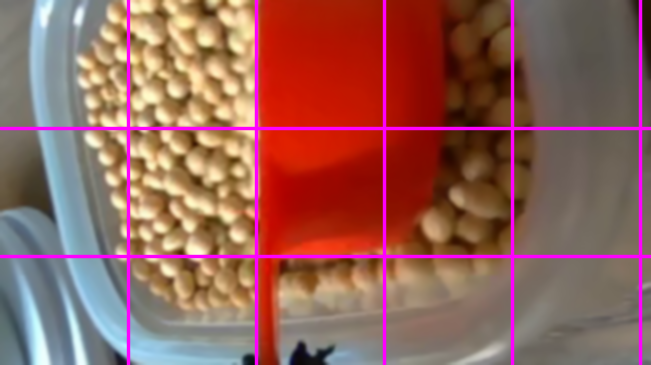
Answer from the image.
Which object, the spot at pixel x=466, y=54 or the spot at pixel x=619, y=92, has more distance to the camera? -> The spot at pixel x=466, y=54
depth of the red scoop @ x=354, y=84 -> Around 0.10 metres
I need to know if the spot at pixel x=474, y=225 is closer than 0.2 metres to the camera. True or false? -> True
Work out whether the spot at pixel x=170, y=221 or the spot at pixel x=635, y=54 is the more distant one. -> The spot at pixel x=170, y=221
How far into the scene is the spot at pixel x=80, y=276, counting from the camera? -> Around 0.19 metres
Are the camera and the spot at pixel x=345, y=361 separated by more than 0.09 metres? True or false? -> True
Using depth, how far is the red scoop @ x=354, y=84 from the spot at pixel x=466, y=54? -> Around 0.03 metres
